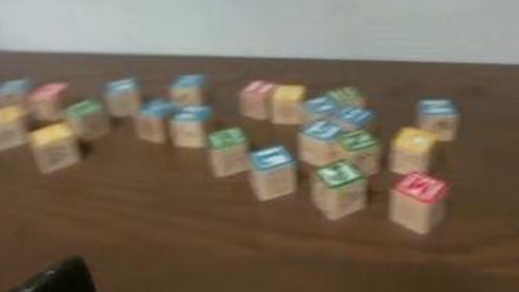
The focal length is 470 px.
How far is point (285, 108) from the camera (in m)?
0.48
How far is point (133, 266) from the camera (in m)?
0.33
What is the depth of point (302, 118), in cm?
47.4
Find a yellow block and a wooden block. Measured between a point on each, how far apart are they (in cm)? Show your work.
Yellow block: at (413, 139), depth ~ 40.1 cm
Wooden block: at (418, 195), depth ~ 33.7 cm
Difference across the image ~ 3.9 cm
Depth difference = 40.1 - 33.7 = 6.4 cm
Straight-line distance = sqrt(difference across the image**2 + depth difference**2) = sqrt(3.9**2 + 6.4**2) = 7.5 cm
